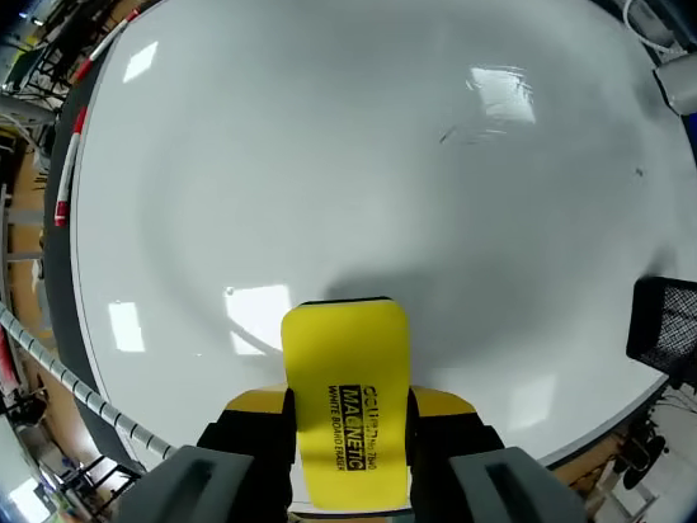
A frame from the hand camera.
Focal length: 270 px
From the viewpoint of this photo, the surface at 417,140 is 14.0 centimetres away.
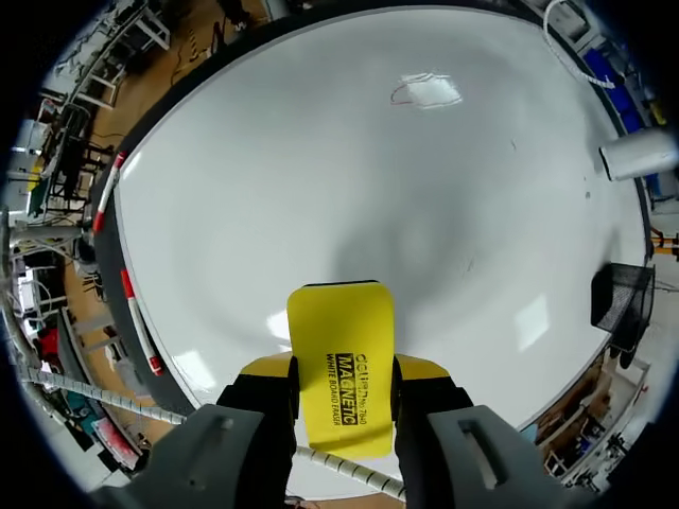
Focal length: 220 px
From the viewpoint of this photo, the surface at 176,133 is 17.0 centimetres away.
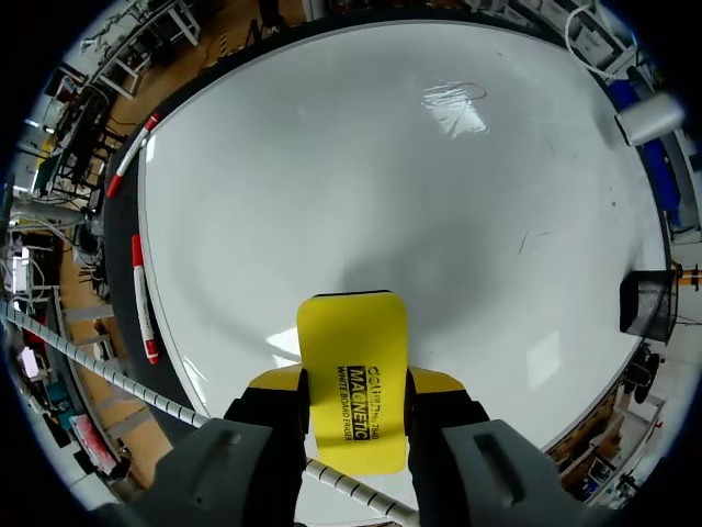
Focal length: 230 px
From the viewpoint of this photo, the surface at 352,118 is 16.6 centimetres away.
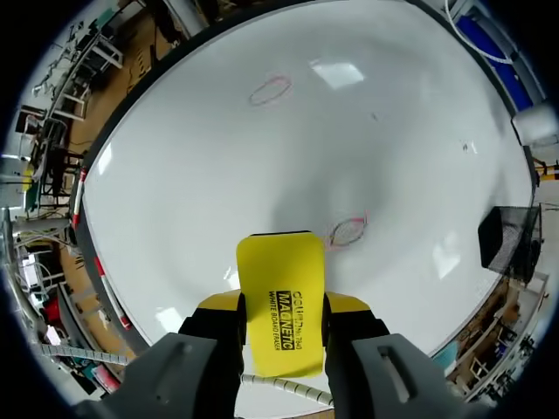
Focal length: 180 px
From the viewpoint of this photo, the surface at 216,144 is 16.5 centimetres away.
